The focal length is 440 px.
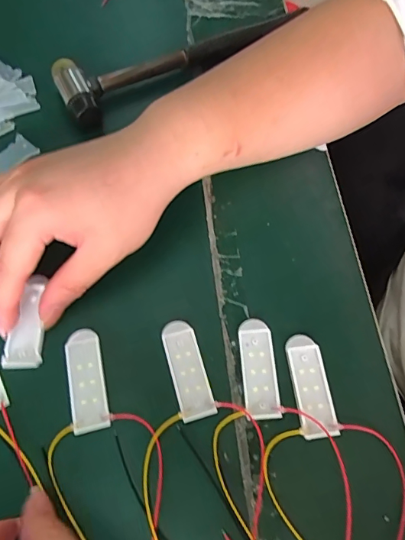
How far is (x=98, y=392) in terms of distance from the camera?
0.261 metres

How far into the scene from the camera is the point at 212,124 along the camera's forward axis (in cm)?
26.3

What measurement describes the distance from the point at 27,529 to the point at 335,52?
32.8 centimetres

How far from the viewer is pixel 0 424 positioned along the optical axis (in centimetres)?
25.7

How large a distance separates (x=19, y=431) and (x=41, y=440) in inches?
0.53

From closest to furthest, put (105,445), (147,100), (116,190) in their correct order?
(116,190)
(105,445)
(147,100)

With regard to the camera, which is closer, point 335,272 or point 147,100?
point 335,272

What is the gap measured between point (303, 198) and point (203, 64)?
0.152m

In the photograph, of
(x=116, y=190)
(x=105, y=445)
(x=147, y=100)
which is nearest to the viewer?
(x=116, y=190)

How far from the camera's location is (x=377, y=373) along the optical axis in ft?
0.901

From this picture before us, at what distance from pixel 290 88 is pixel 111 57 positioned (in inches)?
10.13

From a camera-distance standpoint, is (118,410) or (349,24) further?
(349,24)

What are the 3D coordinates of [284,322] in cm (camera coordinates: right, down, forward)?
(5.3, 3.3, 28.2)

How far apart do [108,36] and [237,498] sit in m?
0.425

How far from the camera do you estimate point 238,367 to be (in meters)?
0.269

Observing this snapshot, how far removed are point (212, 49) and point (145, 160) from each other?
0.176 metres

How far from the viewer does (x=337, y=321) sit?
286 millimetres

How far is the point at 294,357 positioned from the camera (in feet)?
0.888

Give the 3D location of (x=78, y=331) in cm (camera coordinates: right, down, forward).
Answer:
(-7.6, 3.7, 27.4)

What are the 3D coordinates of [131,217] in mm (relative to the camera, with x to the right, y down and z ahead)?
(-41, -31, 256)

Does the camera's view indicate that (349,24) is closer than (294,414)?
No

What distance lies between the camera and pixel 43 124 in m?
0.344

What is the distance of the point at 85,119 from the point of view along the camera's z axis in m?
0.331
